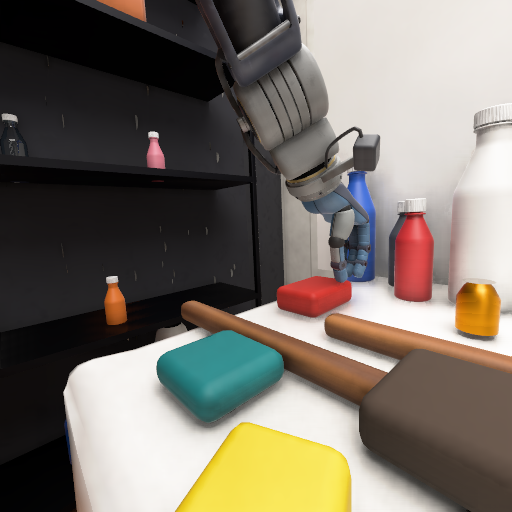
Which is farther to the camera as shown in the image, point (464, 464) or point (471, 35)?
point (471, 35)

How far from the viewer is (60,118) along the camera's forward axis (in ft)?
2.819

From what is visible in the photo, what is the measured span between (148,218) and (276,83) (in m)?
0.936

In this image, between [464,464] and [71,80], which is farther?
[71,80]

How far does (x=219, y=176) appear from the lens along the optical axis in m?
0.929

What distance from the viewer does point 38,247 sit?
845 mm

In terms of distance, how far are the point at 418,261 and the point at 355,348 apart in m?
0.170

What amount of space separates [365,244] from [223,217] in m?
1.003

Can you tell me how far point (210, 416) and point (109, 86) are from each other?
114.5 centimetres

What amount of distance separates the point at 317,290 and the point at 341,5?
519 mm

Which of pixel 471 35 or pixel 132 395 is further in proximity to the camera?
pixel 471 35

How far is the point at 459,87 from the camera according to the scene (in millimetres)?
381

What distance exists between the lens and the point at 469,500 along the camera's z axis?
99mm

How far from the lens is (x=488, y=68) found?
35.7cm

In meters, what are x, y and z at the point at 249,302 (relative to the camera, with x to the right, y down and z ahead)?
(-0.034, 0.247, 1.454)

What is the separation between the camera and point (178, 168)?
1134mm

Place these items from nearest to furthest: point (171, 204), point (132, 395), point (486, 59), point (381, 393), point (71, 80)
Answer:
point (381, 393)
point (132, 395)
point (486, 59)
point (71, 80)
point (171, 204)

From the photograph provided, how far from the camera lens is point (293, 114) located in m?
0.249

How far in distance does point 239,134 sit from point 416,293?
1209mm

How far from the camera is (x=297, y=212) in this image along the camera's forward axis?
1.659 meters

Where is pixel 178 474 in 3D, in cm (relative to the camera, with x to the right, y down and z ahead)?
(-3.6, 10.1, 12.7)

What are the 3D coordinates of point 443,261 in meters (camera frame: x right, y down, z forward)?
(0.288, 0.008, 0.421)

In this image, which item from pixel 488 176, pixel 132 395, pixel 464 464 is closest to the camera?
pixel 464 464
